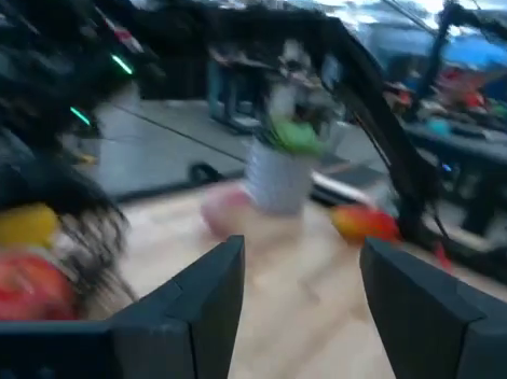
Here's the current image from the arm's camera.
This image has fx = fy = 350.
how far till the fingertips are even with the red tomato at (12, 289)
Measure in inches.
In the gripper's forward direction, the gap from the tips to the red tomato at (12, 289) measures 4.3 in.
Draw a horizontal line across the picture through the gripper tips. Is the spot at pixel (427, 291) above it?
No.
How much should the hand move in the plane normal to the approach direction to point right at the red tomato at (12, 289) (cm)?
The sideways and vertical offset from the gripper's axis to the red tomato at (12, 289) is 19.5 cm left and 9.5 cm down.
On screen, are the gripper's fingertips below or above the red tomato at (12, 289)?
In the image, the gripper's fingertips are above the red tomato at (12, 289).
